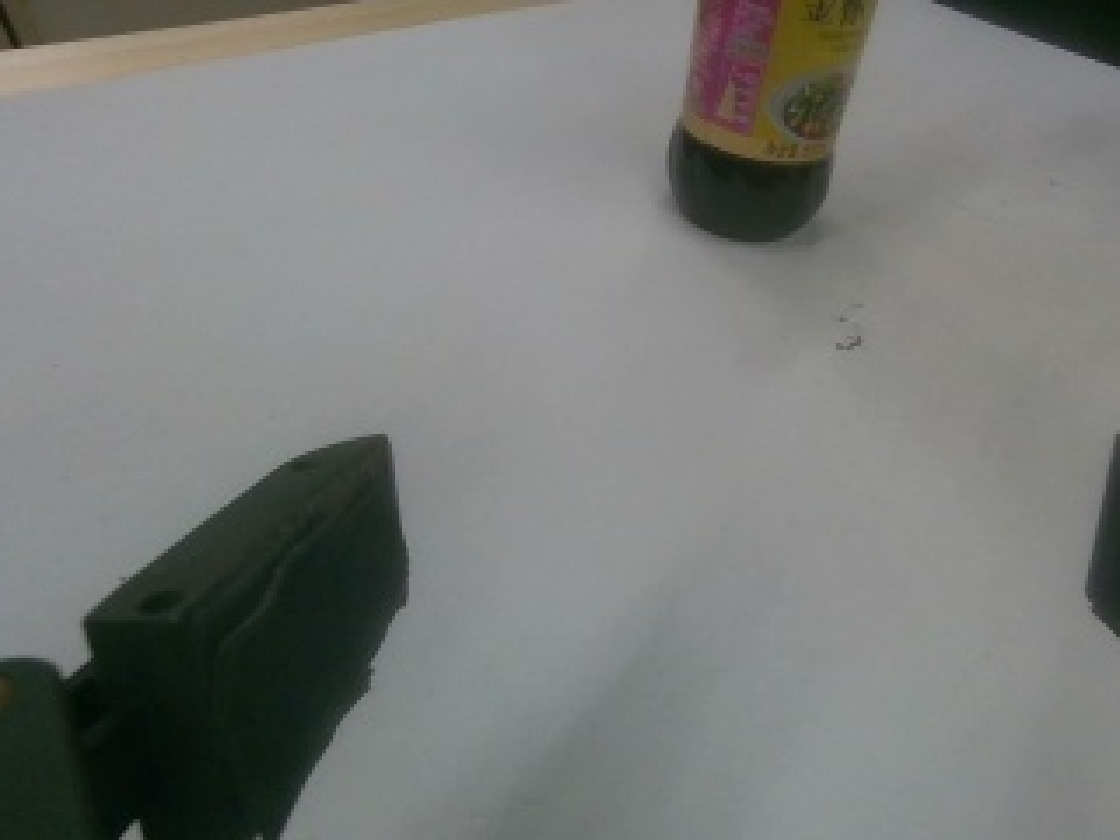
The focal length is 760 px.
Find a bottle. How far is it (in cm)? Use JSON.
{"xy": [778, 47], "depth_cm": 24.4}
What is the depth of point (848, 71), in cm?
26.0
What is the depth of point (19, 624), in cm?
15.6
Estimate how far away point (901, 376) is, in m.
0.255
